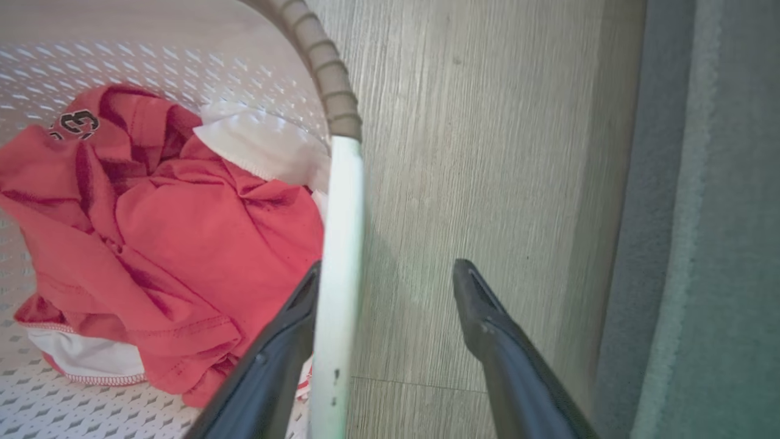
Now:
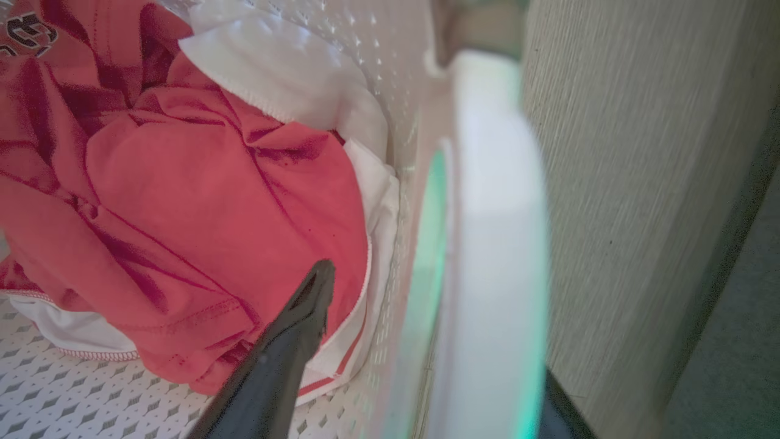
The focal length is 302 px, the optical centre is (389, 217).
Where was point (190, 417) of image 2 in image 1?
[182, 425]
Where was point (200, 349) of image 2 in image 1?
[196, 358]
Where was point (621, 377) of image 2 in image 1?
[560, 376]
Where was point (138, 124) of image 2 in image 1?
[156, 186]
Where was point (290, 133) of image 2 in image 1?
[272, 188]
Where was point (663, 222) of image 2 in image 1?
[564, 239]
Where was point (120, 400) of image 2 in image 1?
[120, 415]
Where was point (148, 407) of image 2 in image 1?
[146, 420]
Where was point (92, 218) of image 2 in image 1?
[119, 253]
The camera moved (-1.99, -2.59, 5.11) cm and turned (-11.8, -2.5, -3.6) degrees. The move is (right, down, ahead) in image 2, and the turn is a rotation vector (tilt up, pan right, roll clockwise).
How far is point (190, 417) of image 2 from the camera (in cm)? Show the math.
Same point in image 1: (182, 425)
Lens distortion: small
Corrected for the turn = (182, 425) rotated by (11.8, 2.5, 3.6) degrees = (211, 329)
Parallax in y = 329 − 417 = -88 px
Pixels from centre = 329 − 217 = 112 px
Depth = (focal length × move down − pixels from centre × move ahead) ÷ parallax = (302 × (-2.59) − 112 × 5.11) ÷ (-88) = (-782.18 − 572.32) ÷ (-88) = -1354.5 ÷ (-88) = 15.4 cm
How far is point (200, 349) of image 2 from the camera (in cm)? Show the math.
Same point in image 1: (196, 358)
Lens distortion: small
Corrected for the turn = (196, 358) rotated by (11.8, 2.5, 3.6) degrees = (220, 275)
Parallax in y = 275 − 349 = -74 px
Pixels from centre = 275 − 217 = 58 px
Depth = (focal length × move down − pixels from centre × move ahead) ÷ parallax = (302 × (-2.59) − 58 × 5.11) ÷ (-74) = (-782.18 − 296.38) ÷ (-74) = -1078.56 ÷ (-74) = 14.6 cm
